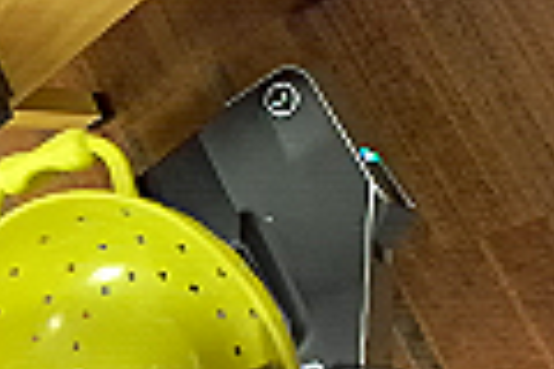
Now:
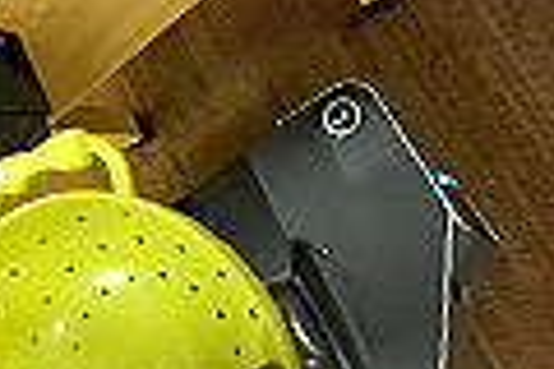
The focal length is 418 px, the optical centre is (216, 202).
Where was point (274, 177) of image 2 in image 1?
[223, 154]
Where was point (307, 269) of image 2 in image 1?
[252, 238]
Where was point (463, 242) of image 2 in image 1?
[383, 211]
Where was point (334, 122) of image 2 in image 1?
[275, 104]
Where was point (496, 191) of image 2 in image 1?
[420, 166]
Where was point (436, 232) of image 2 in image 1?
[360, 204]
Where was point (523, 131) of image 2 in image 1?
[442, 112]
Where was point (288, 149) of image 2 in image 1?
[235, 129]
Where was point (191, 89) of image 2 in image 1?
[148, 70]
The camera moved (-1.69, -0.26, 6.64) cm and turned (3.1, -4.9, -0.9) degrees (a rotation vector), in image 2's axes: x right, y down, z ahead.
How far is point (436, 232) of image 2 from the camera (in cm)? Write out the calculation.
In image 1: (360, 204)
Lens distortion: small
With the camera's turn undone = (360, 204) rotated by (-3.1, 4.9, 0.9) degrees = (401, 230)
Disparity in x = 401 − 436 = -35 px
Pixels from centre = 401 − 216 = 185 px
Depth = (focal length × move right − pixels from centre × move ahead) ÷ disparity = (418 × (-1.69) − 185 × 6.64) ÷ (-35) = (-706.42 − 1228.4) ÷ (-35) = -1934.82 ÷ (-35) = 55.3 cm
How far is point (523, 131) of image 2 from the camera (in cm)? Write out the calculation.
In image 1: (442, 112)
Lens distortion: small
With the camera's turn undone = (442, 112) rotated by (-3.1, 4.9, 0.9) degrees = (489, 135)
Disparity in x = 489 − 523 = -34 px
Pixels from centre = 489 − 216 = 273 px
Depth = (focal length × move right − pixels from centre × move ahead) ÷ disparity = (418 × (-1.69) − 273 × 6.64) ÷ (-34) = (-706.42 − 1812.72) ÷ (-34) = -2519.14 ÷ (-34) = 74.1 cm
